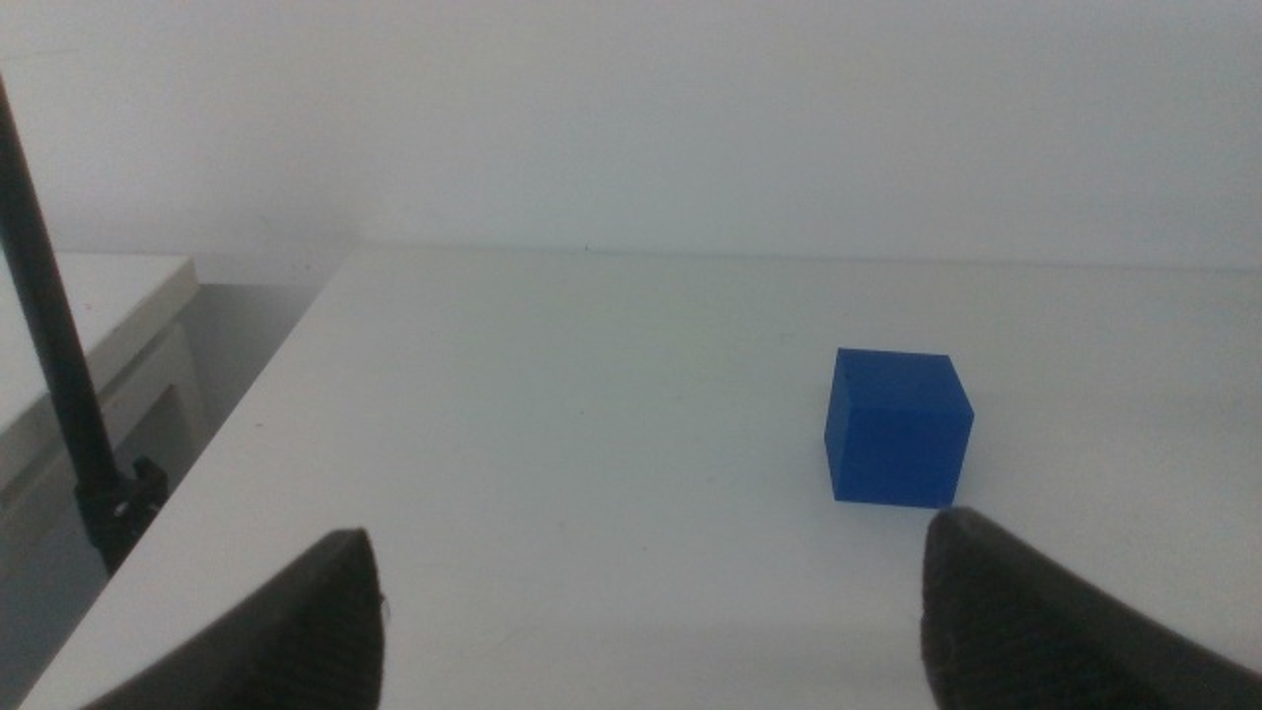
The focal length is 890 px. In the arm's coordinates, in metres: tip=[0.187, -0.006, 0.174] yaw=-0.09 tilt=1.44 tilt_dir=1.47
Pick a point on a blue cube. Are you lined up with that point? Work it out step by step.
Blue cube: pixel (900, 411)
Going straight down, the gripper lands: below the image
Offset right in the image: about 0.111 m
Offset up in the image: about 0.218 m
Image right, in the arm's axes = (cos(yaw), sin(yaw)) = (cos(-0.09), sin(-0.09)) = (0.996, -0.090)
Image up, in the arm's axes = (-sin(yaw), cos(yaw)) = (0.090, 0.996)
Move = offset right * image right + offset up * image up = 0.111 * (0.996, -0.090) + 0.218 * (0.090, 0.996) = (0.130, 0.207) m
Goal = tip + move = (0.187, -0.006) + (0.130, 0.207) = (0.317, 0.201) m
Distance to move = sqrt(0.130^2 + 0.207^2) = 0.244 m
Lined up (within 0.02 m)? 0.244 >= 0.02, so no
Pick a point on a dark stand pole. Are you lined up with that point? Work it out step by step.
Dark stand pole: pixel (121, 501)
Going straight down, the gripper lands: below the image
Offset right in the image: about -0.233 m
Offset up in the image: about 0.248 m
Image right, in the arm's axes = (cos(yaw), sin(yaw)) = (cos(-0.09), sin(-0.09)) = (0.996, -0.090)
Image up, in the arm's axes = (-sin(yaw), cos(yaw)) = (0.090, 0.996)
Move = offset right * image right + offset up * image up = -0.233 * (0.996, -0.090) + 0.248 * (0.090, 0.996) = (-0.210, 0.268) m
Goal = tip + move = (0.187, -0.006) + (-0.210, 0.268) = (-0.023, 0.262) m
Distance to move = sqrt((-0.210)^2 + 0.268^2) = 0.340 m
Lined up (within 0.02 m)? 0.340 >= 0.02, so no
